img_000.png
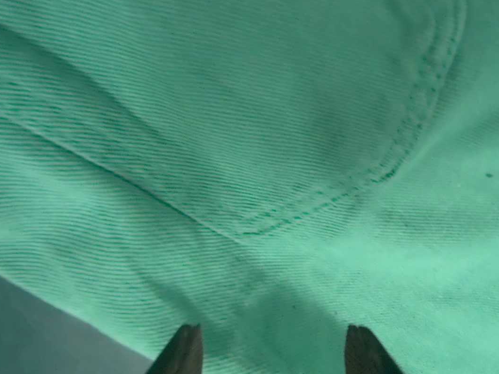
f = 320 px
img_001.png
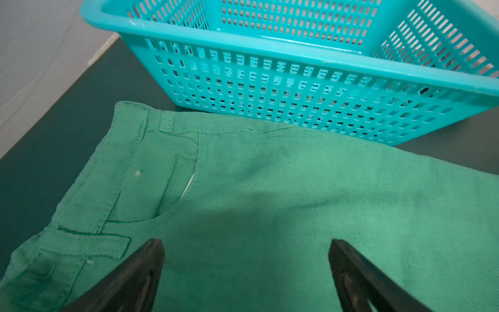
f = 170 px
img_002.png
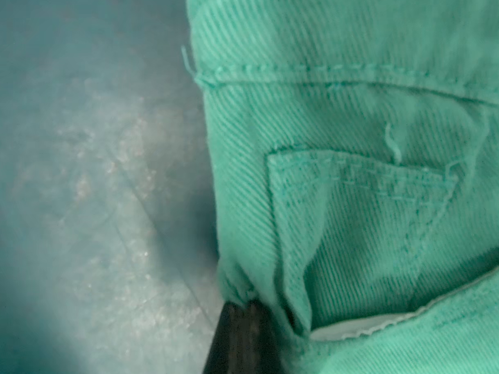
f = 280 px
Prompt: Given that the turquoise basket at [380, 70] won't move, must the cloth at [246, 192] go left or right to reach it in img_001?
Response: right

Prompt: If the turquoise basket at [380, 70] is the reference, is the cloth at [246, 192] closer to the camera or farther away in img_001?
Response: farther

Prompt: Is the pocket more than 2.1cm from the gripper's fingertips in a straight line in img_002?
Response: yes

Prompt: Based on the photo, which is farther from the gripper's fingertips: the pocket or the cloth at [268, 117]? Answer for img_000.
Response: the pocket

